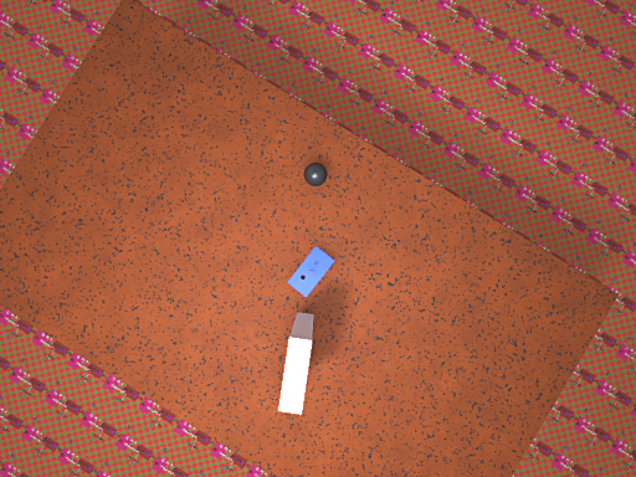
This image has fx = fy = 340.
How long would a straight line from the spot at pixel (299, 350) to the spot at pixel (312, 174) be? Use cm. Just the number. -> 30.2
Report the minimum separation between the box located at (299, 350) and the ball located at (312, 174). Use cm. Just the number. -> 23.6
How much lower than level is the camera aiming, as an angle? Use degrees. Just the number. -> 89
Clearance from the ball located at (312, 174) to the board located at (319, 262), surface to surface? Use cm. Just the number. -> 10.9
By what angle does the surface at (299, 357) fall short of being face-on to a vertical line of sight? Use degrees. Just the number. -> 0
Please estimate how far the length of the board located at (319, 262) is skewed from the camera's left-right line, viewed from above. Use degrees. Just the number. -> 52
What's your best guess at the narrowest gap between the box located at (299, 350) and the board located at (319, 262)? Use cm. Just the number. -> 3.1
